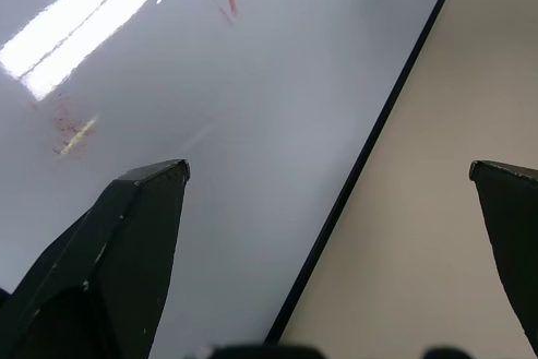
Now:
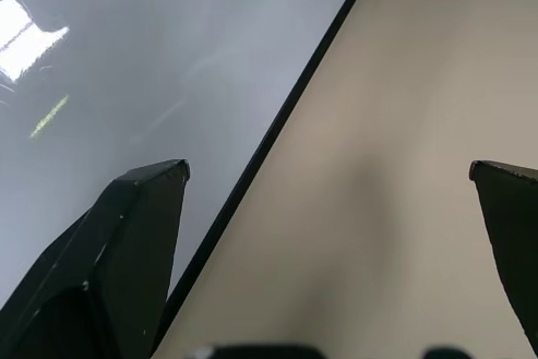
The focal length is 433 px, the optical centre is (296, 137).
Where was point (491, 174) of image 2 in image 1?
on the gripper
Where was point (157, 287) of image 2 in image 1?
on the gripper
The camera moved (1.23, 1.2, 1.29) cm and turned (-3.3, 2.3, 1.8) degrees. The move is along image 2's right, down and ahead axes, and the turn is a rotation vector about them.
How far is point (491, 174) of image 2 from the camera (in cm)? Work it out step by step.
In image 1: it moves with the camera, so can't triangulate
Depth by eye ≈ 9.5 cm
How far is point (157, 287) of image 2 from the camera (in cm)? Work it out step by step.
In image 1: it moves with the camera, so can't triangulate
Depth by eye ≈ 8.0 cm
